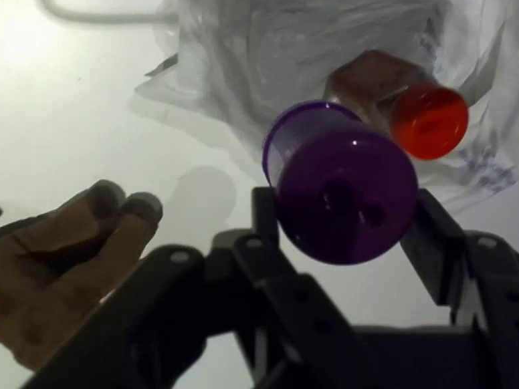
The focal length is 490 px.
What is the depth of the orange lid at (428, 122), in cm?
27.4
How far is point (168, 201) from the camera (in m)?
0.383
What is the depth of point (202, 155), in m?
0.376
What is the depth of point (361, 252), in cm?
15.4
